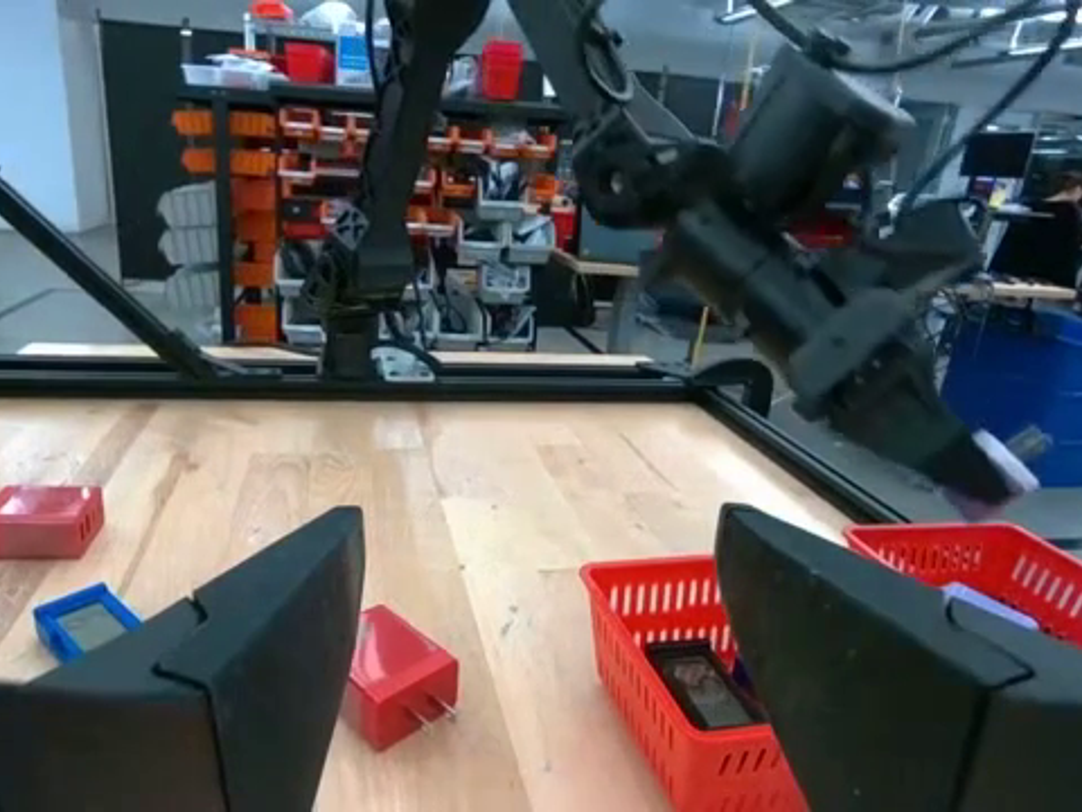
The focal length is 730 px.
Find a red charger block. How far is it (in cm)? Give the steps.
Location: (402, 689)
Edges: (390, 745), (414, 630)
Apparent size = sqrt((414 - 390)^2 + (745 - 630)^2) = 117 px
Actual size ≈ 5.0 cm
Distance from the camera = focal length * actual size / apparent size = 730 * 5.0 / 117 = 31.2 cm
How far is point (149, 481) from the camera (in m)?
0.528
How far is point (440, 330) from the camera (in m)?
2.431
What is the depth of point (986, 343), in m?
2.850
